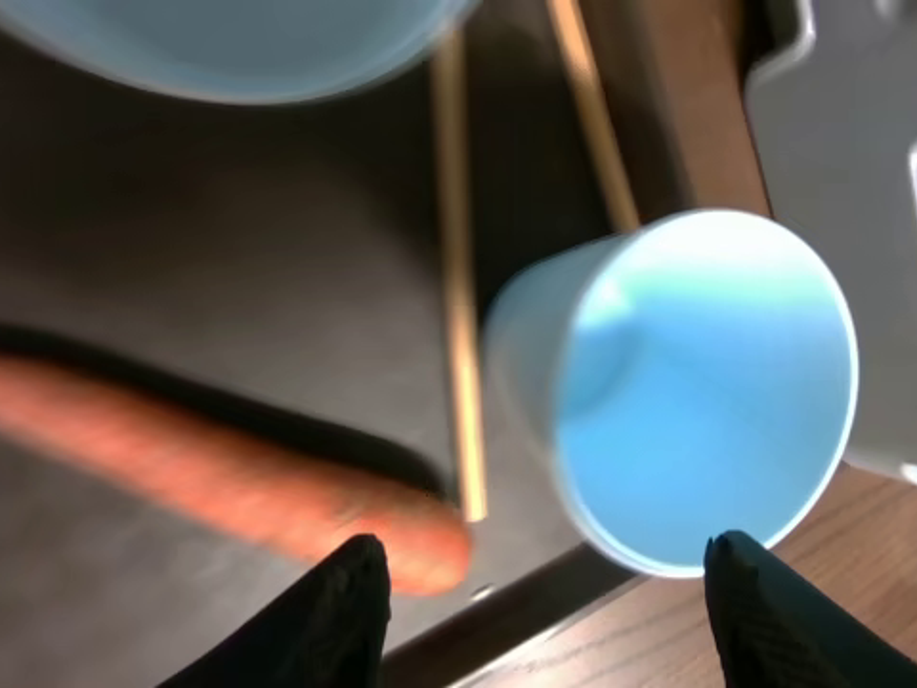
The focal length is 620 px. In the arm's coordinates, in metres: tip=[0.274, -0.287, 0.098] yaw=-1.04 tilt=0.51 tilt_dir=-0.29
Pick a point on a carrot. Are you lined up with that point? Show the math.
Carrot: pixel (291, 503)
Spot straight below the gripper: (417, 419)
Error right in the picture ≈ -0.037 m
Error up in the picture ≈ -0.013 m
Picture right, in the arm's axes = (cos(yaw), sin(yaw)) = (cos(-1.04), sin(-1.04)) = (0.506, -0.862)
Picture up, in the arm's axes = (-sin(yaw), cos(yaw)) = (0.862, 0.506)
Move = error right · picture right + error up · picture up = -0.037 · (0.506, -0.862) + (-0.013) · (0.862, 0.506) = (-0.030, 0.025) m
Goal = tip + move = (0.274, -0.287) + (-0.030, 0.025) = (0.244, -0.262) m
Length of the move = √((-0.030)² + 0.025²) = 0.039 m
Lined up (within 0.02 m)? 0.039 ≥ 0.02, so no
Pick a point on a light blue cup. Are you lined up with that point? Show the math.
Light blue cup: pixel (673, 354)
Spot straight below the gripper: (417, 419)
Error right in the picture ≈ 0.070 m
Error up in the picture ≈ 0.022 m
Picture right, in the arm's axes = (cos(yaw), sin(yaw)) = (cos(-1.04), sin(-1.04)) = (0.506, -0.862)
Picture up, in the arm's axes = (-sin(yaw), cos(yaw)) = (0.862, 0.506)
Move = error right · picture right + error up · picture up = 0.070 · (0.506, -0.862) + 0.022 · (0.862, 0.506) = (0.054, -0.049) m
Goal = tip + move = (0.274, -0.287) + (0.054, -0.049) = (0.328, -0.336) m
Length of the move = √(0.054² + (-0.049)²) = 0.073 m
Lined up (within 0.02 m)? 0.073 ≥ 0.02, so no
